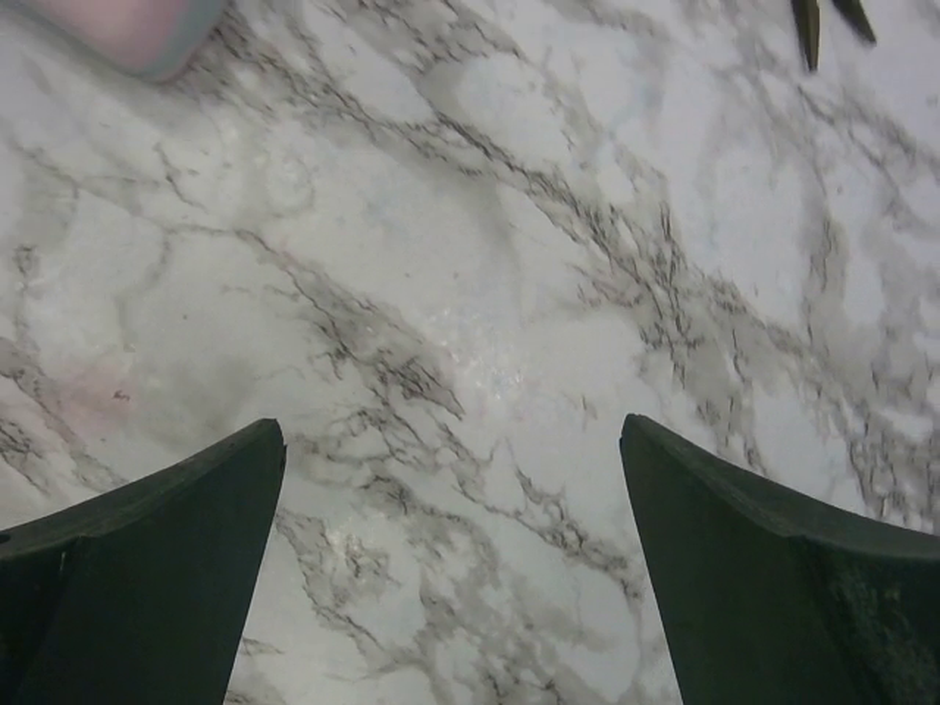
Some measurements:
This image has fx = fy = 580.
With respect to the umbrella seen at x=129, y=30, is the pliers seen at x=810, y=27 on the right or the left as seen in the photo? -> right
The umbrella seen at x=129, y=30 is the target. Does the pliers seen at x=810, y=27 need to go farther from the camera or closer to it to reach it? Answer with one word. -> closer
